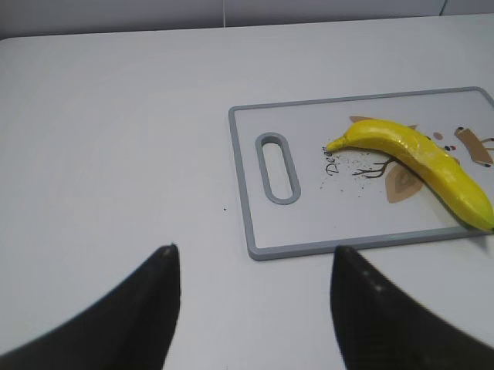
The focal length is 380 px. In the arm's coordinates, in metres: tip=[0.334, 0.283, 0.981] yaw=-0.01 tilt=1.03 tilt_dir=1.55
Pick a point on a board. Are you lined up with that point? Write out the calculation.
Board: pixel (255, 230)
Spot straight below the gripper: below the image
Gap right in the image ≈ 0.007 m
Gap up in the image ≈ 0.146 m
Image right, in the arm's axes = (cos(yaw), sin(yaw)) = (cos(-0.01), sin(-0.01)) = (1.000, -0.010)
Image up, in the arm's axes = (-sin(yaw), cos(yaw)) = (0.010, 1.000)
Move = gap right × image right + gap up × image up = 0.007 × (1.000, -0.010) + 0.146 × (0.010, 1.000) = (0.008, 0.146) m
Target = tip + move = (0.334, 0.283) + (0.008, 0.146) = (0.342, 0.429) m
Length of the move = √(0.008² + 0.146²) = 0.146 m
Lined up (within 0.02 m)? 0.146 ≥ 0.02, so no
